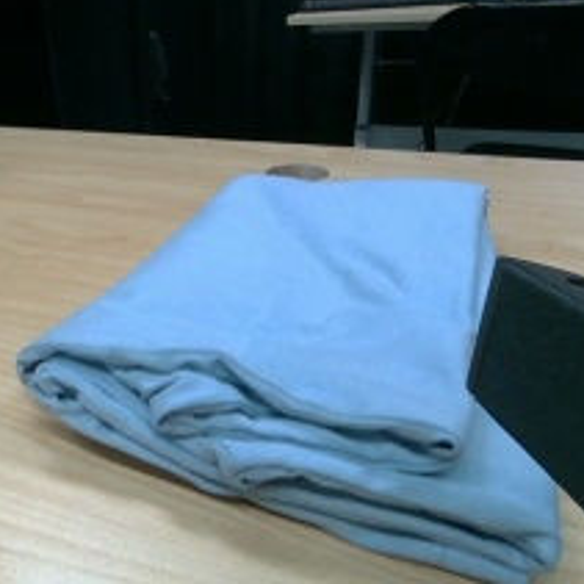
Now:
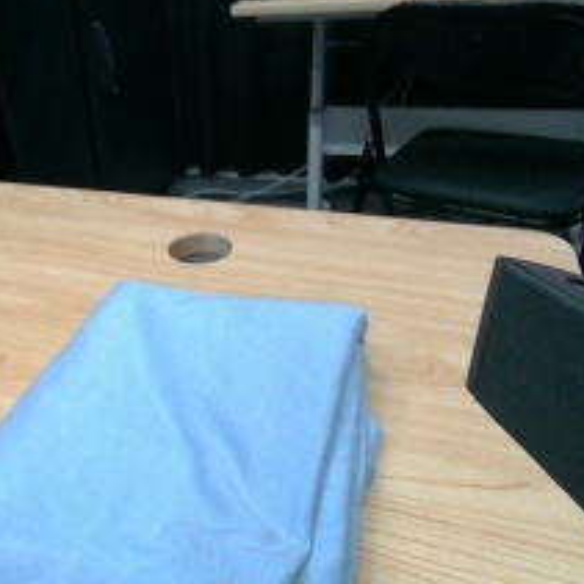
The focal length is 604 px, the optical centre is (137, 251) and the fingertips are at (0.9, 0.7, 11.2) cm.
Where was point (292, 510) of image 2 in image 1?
[452, 305]
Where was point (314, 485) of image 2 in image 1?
[470, 289]
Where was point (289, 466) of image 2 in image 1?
[443, 277]
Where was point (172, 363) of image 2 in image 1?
[306, 220]
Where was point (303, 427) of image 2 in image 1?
[449, 255]
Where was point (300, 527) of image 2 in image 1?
[462, 316]
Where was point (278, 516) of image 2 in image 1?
[440, 308]
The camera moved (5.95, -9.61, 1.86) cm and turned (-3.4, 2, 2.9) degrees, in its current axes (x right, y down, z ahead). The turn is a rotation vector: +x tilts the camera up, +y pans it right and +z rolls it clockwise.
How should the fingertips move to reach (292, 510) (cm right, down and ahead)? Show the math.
In image 1: (452, 305)
Lens distortion: small
With the camera's turn undone = (452, 305) rotated by (3.4, -2, -2.9) degrees = (426, 253)
Shift in y = 253 - 510 = -257 px
Pixels from centre = 253 - 251 = 2 px
Depth = (focal length * move down - pixels from centre * move ahead) / shift = (604 * (-9.61) - 2 * 1.86) / (-257) = (-5804.44 - 3.72) / (-257) = -5808.16 / (-257) = 22.6 cm
Right of the camera = (x - centre x) * depth / focal length = (292 - 137) * 22.6 / 604 = 5.8 cm
Down from the camera = (y - centre y) * depth / focal length = (510 - 251) * 22.6 / 604 = 9.7 cm
From the fingertips = (right, down, depth) - fingertips = (5.8, 9.7, 22.6) - (0.9, 0.7, 11.2) = (4.9, 9.0, 11.4) cm
If I closed now, would that point be between the fingertips? no
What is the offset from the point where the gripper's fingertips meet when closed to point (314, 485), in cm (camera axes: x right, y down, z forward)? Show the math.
In image 1: (470, 289)
Lens distortion: small
With the camera's turn undone = (470, 289) rotated by (3.4, -2, -2.9) degrees = (443, 237)
Shift in y = 237 - 485 = -248 px
Pixels from centre = 237 - 251 = -14 px
Depth = (focal length * move down - pixels from centre * move ahead) / shift = (604 * (-9.61) - (-14) * 1.86) / (-248) = (-5804.44 - (-26.04)) / (-248) = -5778.4 / (-248) = 23.3 cm
Right of the camera = (x - centre x) * depth / focal length = (314 - 137) * 23.3 / 604 = 6.8 cm
Down from the camera = (y - centre y) * depth / focal length = (485 - 251) * 23.3 / 604 = 9.0 cm
From the fingertips = (right, down, depth) - fingertips = (6.8, 9.0, 23.3) - (0.9, 0.7, 11.2) = (5.9, 8.3, 12.1) cm
If I closed now, would that point be between the fingertips? no
